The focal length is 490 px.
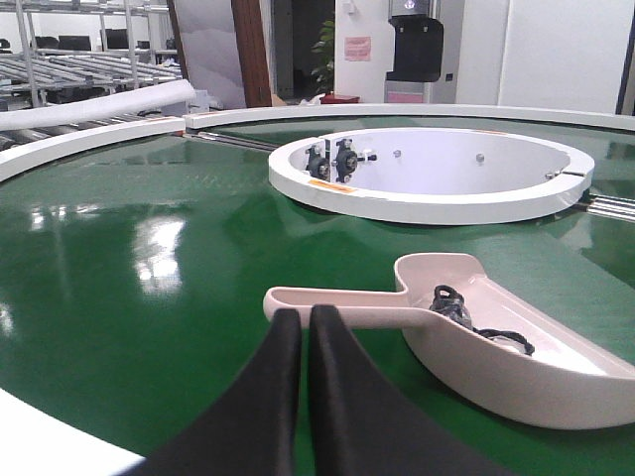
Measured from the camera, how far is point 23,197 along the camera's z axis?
81.7cm

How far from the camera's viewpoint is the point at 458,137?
46.69 inches

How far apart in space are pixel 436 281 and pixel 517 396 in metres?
0.173

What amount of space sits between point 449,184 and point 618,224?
0.521m

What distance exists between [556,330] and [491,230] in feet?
0.799

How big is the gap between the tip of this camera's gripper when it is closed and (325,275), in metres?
0.432

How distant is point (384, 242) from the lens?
63.5 centimetres

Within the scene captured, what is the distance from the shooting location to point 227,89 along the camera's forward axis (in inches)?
83.73

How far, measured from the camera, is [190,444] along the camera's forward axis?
0.213 ft

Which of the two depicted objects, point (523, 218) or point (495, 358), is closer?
point (495, 358)

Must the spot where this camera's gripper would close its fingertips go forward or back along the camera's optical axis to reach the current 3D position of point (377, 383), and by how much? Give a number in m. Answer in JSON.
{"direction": "back", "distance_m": 0.037}

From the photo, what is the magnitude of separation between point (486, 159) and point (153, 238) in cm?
82.4

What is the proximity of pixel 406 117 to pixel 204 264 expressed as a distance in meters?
1.275

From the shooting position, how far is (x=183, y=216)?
73.0cm

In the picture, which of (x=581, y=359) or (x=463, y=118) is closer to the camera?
(x=581, y=359)

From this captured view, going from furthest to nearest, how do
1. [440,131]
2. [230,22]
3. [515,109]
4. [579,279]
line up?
[230,22], [515,109], [440,131], [579,279]

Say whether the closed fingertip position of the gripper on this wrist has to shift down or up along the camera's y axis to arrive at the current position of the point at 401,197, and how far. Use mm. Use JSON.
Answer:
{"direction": "up", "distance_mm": 56}

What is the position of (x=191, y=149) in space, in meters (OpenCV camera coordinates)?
(-0.273, -0.164, 1.198)

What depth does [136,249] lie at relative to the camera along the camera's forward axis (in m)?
0.616

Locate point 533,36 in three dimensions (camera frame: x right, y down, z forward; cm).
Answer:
(157.8, -124.0, 338.4)

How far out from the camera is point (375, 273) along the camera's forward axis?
0.554 meters

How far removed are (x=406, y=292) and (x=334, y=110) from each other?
1.436m

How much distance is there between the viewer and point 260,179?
0.921 meters

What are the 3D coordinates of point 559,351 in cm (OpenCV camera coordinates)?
(21.0, 11.1, 40.6)

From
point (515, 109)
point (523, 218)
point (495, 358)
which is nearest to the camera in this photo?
point (495, 358)

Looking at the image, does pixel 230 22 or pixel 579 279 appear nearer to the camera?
pixel 579 279

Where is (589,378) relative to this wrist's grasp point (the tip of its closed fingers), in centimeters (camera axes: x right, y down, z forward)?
(17.7, 7.0, 18.4)
